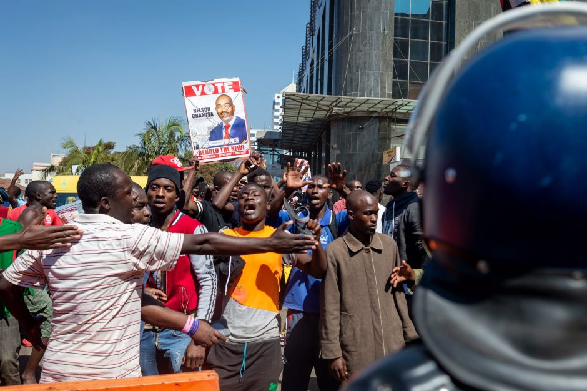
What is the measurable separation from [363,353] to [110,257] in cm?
196

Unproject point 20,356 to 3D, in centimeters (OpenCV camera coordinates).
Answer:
(-350, 207, 606)

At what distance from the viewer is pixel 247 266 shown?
11.6ft

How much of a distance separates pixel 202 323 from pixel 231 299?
0.70m

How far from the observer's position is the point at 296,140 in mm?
26031

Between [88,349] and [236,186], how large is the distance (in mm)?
4501

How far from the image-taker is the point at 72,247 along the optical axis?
2.33 m

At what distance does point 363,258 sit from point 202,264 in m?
1.21

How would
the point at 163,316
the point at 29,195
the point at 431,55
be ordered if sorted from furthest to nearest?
the point at 431,55
the point at 29,195
the point at 163,316

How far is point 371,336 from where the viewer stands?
3.44 metres

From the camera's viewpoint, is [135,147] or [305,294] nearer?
[305,294]

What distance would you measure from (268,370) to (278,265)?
771 mm

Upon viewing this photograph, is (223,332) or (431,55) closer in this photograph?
(223,332)

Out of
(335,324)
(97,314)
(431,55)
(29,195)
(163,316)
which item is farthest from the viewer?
(431,55)

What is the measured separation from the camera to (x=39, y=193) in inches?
244

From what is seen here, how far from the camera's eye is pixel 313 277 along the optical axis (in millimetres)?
3631

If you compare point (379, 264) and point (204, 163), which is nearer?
point (379, 264)

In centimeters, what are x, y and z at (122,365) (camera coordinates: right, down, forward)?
(-88, 87, 241)

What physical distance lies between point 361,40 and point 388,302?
15736 millimetres

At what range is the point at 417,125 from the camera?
36.7 inches

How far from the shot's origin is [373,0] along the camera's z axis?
17.6 metres

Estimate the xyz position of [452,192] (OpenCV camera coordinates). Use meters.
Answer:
(0.25, -0.01, 0.75)

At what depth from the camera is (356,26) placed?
17.7 m
